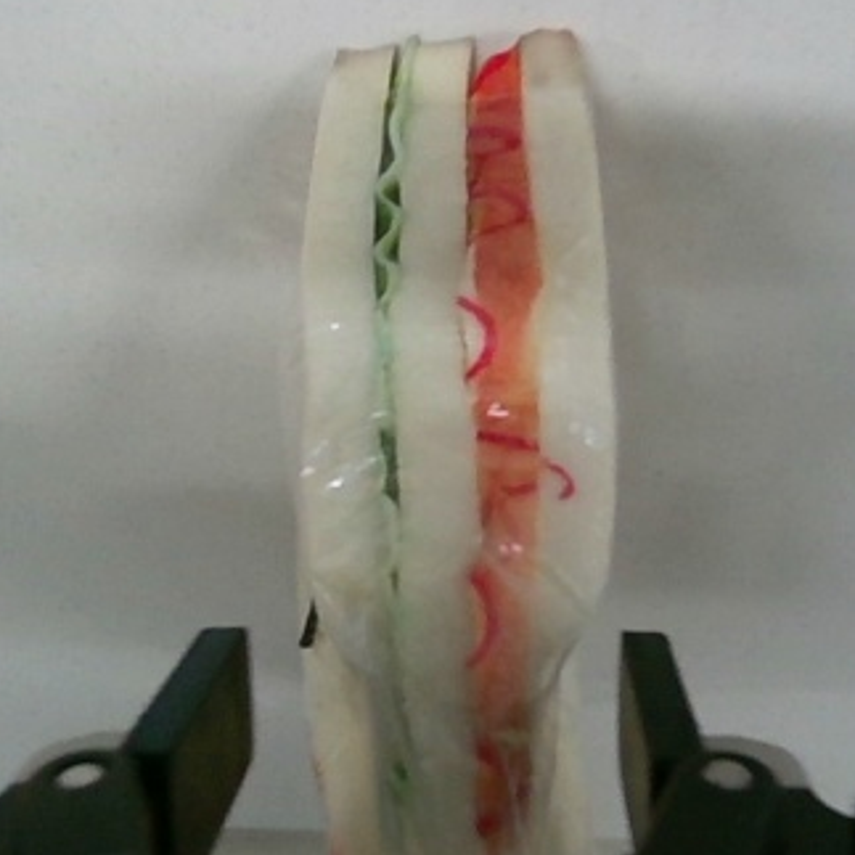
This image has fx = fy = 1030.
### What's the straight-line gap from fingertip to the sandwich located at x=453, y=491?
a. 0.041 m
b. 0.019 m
a

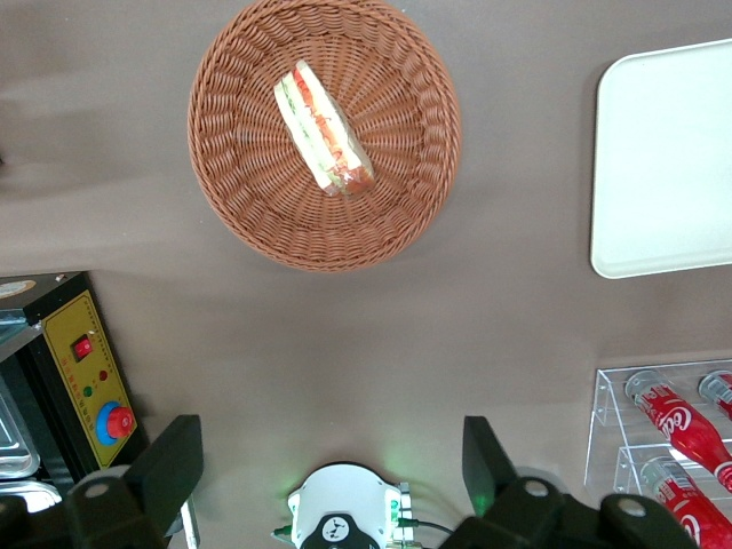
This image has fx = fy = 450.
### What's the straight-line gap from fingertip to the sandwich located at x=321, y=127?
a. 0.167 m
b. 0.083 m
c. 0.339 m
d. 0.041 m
c

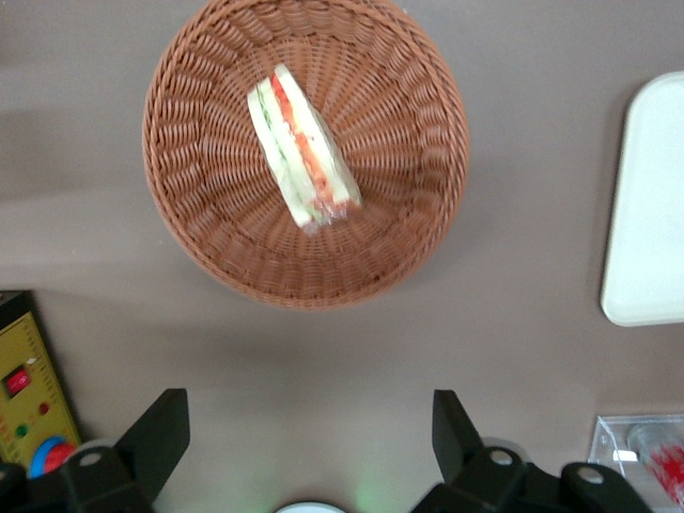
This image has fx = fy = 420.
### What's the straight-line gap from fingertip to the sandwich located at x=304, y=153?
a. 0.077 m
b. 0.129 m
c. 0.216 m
c

